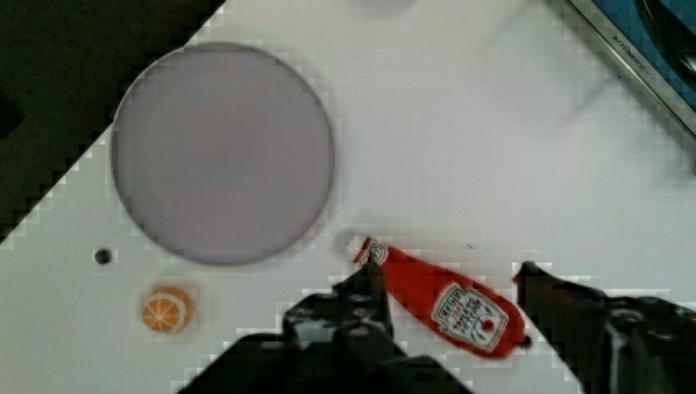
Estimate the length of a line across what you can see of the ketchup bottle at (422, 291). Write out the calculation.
Real span ≈ 20.8 cm
Opposite edges: (350, 255), (523, 342)
Span in the image = √((523 - 350)² + (342 - 255)²) = 194 px
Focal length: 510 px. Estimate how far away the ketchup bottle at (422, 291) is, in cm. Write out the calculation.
Distance from the camera = focal length × real span / span in the image = 510 × 20.8 / 194 = 54.7 cm
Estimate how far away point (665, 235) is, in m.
0.581
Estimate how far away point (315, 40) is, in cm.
57.4
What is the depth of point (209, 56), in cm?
56.1
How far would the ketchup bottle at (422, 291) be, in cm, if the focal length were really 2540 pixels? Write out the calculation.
Distance from the camera = focal length × real span / span in the image = 2540 × 20.8 / 194 = 272.3 cm
